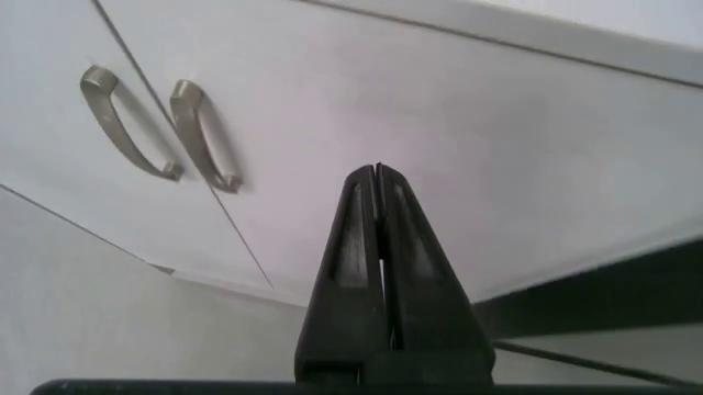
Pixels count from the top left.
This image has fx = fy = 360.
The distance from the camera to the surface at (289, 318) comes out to eighty-four centimetres.
